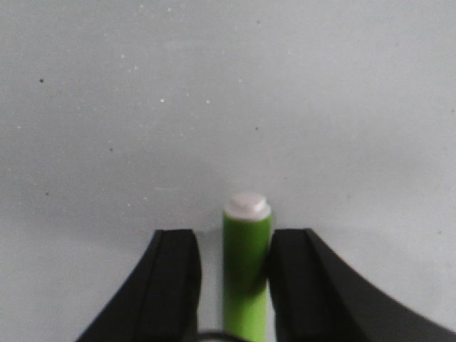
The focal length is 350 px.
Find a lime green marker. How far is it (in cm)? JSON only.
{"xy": [246, 275], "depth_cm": 11.6}
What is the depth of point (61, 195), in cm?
12.2
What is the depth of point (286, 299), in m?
0.085
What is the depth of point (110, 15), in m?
0.107
